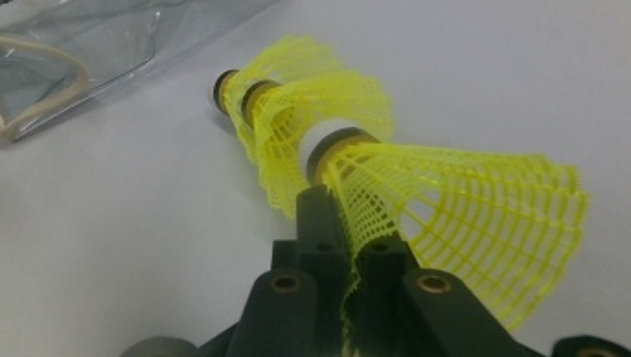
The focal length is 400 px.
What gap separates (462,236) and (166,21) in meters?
0.300

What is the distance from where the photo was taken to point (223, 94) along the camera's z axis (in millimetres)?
214

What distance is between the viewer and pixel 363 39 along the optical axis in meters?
0.269

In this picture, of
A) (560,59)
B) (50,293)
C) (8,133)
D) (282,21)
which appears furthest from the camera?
(282,21)

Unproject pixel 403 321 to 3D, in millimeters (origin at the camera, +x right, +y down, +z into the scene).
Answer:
(15, 25, 70)

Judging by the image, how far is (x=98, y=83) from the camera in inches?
10.60

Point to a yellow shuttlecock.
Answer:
[453,203]

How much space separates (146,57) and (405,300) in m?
0.284

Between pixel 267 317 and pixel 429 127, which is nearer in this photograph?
pixel 267 317

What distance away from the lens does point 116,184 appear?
212mm

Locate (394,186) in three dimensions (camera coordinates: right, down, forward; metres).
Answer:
(0.019, 0.002, 0.098)

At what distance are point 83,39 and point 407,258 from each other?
1.179 feet

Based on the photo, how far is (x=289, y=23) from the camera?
0.299m

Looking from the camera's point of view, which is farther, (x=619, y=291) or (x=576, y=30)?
(x=576, y=30)

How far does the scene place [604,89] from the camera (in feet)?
0.675

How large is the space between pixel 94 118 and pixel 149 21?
0.398ft

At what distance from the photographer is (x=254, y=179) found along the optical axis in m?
0.201

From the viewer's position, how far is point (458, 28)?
261 millimetres
